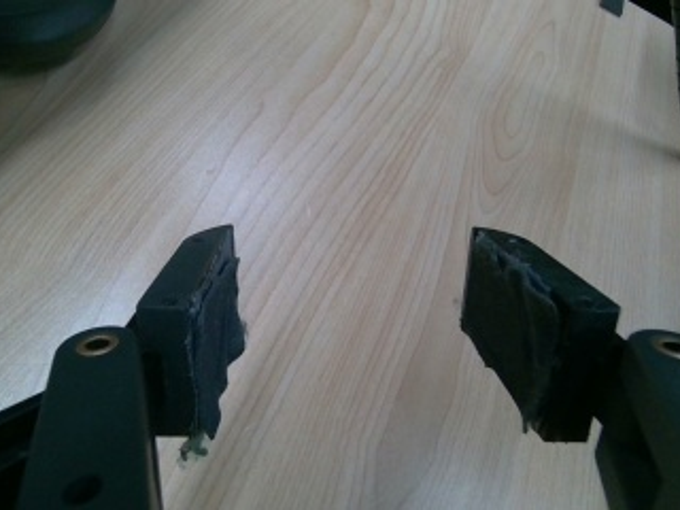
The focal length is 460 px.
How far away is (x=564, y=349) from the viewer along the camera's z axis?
0.074m

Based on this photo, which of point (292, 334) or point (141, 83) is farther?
point (141, 83)

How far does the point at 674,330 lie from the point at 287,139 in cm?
22.8

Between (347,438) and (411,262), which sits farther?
(411,262)

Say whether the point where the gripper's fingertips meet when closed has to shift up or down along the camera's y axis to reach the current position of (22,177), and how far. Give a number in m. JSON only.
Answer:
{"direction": "up", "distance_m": 0.034}

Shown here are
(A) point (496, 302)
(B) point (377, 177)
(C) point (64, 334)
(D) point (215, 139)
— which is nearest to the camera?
(A) point (496, 302)

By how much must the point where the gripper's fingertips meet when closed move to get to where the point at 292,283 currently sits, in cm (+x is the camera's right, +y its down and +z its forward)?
(-2.2, 1.0, 8.3)

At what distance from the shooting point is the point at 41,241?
0.169m

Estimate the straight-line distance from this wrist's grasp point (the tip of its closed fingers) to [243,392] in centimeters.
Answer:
8.4

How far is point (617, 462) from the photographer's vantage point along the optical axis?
0.070m

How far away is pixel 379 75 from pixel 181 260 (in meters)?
0.225

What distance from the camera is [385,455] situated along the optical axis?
0.175 metres

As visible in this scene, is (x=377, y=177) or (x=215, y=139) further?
(x=377, y=177)

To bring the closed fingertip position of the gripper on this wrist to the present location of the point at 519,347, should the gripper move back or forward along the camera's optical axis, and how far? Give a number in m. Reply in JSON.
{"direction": "back", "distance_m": 0.027}

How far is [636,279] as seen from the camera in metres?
0.265

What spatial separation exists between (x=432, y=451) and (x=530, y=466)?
0.044 meters

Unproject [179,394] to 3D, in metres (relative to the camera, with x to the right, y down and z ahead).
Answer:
(-0.026, 0.022, 0.072)

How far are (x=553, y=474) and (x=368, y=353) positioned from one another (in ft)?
0.297

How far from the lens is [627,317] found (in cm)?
25.0

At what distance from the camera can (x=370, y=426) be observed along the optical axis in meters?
0.179

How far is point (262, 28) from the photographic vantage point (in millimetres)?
263

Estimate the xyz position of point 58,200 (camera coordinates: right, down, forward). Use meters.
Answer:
(-0.114, -0.022, 0.178)

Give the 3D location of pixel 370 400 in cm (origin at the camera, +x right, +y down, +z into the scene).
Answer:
(1.2, 5.8, 18.3)

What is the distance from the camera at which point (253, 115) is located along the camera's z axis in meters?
0.231

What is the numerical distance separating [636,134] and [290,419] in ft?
1.027

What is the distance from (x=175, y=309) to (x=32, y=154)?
0.535 feet

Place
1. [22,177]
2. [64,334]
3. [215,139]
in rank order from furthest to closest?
[215,139], [22,177], [64,334]
